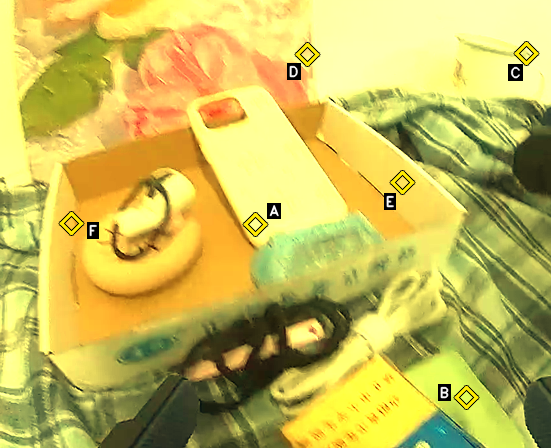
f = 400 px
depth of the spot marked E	27.0 centimetres
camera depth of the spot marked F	27.1 centimetres
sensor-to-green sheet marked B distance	14.2 centimetres
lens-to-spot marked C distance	42.7 centimetres
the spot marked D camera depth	36.9 centimetres
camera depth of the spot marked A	25.2 centimetres
